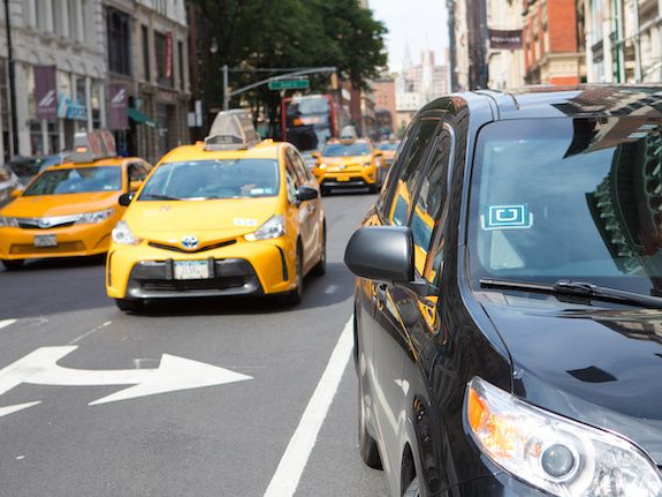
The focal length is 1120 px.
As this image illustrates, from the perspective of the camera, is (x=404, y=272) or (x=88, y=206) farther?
(x=88, y=206)

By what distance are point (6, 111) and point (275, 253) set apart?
32.2 metres

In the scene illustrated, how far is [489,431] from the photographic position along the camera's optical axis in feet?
8.31

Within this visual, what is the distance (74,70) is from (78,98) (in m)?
1.30

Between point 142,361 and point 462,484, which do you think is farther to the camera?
point 142,361

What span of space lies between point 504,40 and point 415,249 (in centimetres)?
4562

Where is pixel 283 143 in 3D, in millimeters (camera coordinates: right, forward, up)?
(-544, 12866, 1207)

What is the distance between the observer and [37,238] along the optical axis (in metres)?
14.7

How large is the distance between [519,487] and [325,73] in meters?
71.1

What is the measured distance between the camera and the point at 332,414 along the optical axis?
625cm

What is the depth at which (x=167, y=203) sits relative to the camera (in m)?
10.9

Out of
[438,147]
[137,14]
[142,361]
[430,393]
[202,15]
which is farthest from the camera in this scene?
[202,15]

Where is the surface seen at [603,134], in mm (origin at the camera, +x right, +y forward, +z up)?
(895, 3663, 374)

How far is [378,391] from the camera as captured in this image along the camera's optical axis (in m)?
4.07

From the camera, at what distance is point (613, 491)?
2317 millimetres

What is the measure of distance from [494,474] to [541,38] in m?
53.9

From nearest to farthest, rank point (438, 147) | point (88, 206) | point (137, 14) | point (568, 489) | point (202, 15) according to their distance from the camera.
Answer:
1. point (568, 489)
2. point (438, 147)
3. point (88, 206)
4. point (137, 14)
5. point (202, 15)

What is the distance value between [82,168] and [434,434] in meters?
14.8

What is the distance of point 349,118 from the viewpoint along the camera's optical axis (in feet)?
187

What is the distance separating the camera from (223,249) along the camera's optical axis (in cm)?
1000

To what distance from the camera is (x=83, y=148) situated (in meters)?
17.9

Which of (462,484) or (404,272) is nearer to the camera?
(462,484)

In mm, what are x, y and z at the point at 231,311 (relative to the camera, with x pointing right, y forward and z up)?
(-925, 10428, -592)
